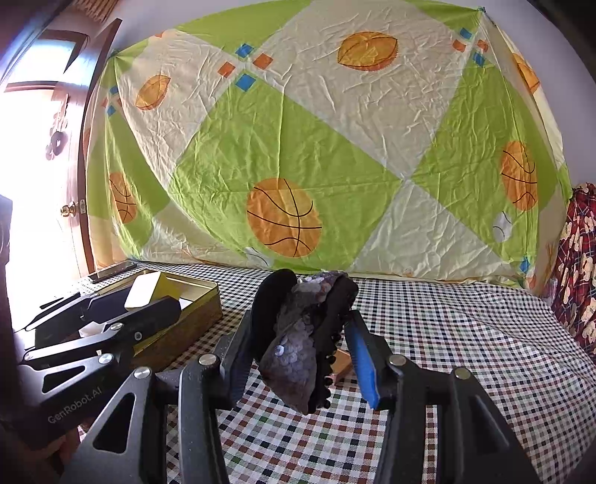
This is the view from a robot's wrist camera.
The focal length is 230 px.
Find the depth of point (277, 61). [cm] Just the number.
35.3

Which lies at a shorter distance from the camera: point (258, 182) or point (197, 235)?
point (258, 182)

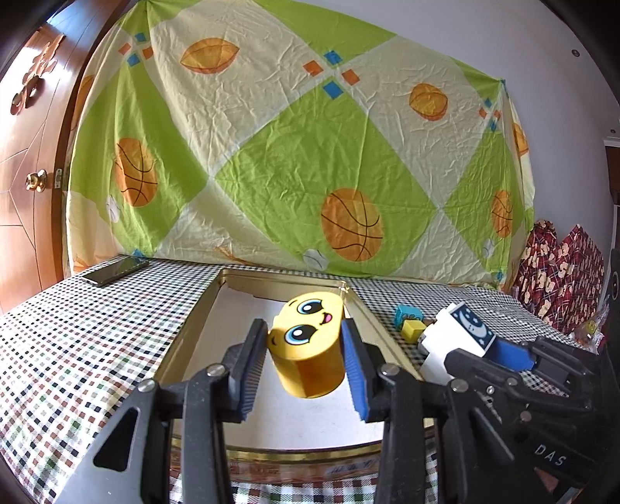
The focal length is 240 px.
Find the depth of point (379, 408). [cm] Just the number.
6.3

Which lies at a shorter distance from the camera: point (182, 107) or point (389, 408)?
point (389, 408)

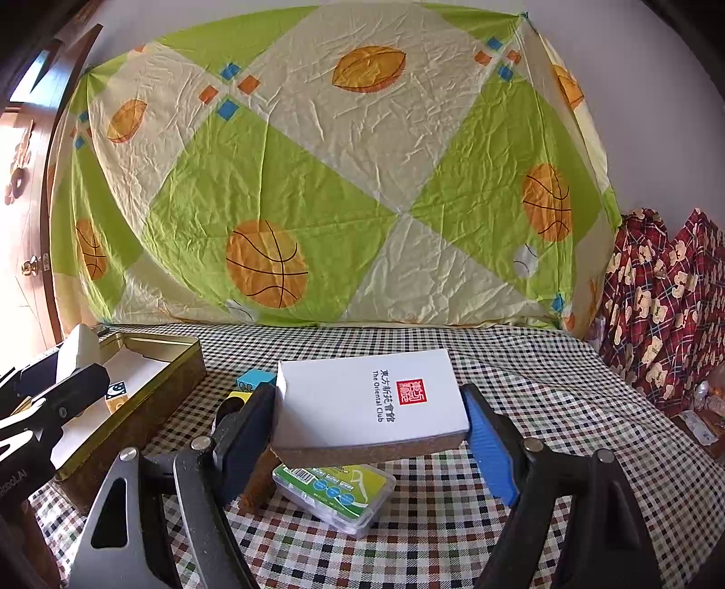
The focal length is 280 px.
Find the depth of point (456, 462). [cm] Just the number.
20.6

Which lies at a shorter distance from the camera: point (469, 528) or point (447, 356)?
point (447, 356)

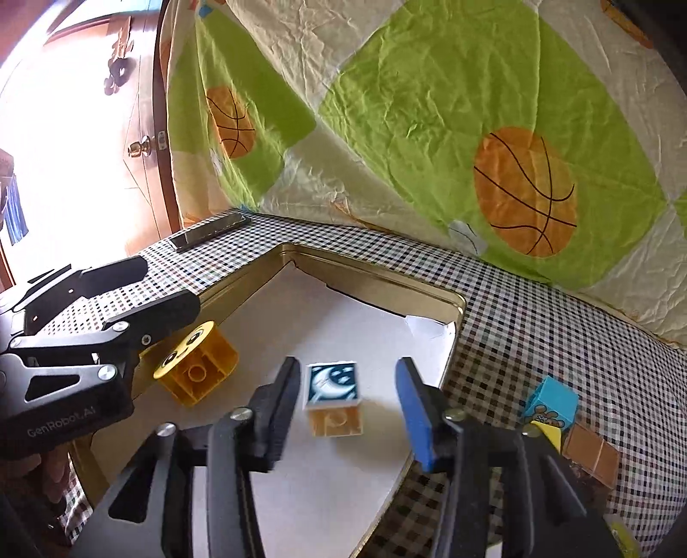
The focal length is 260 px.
Find the depth of point (429, 228). [cm] Just the number.
36.9

Which lies at a shorter distance from the camera: point (159, 430) or point (447, 179)?
point (159, 430)

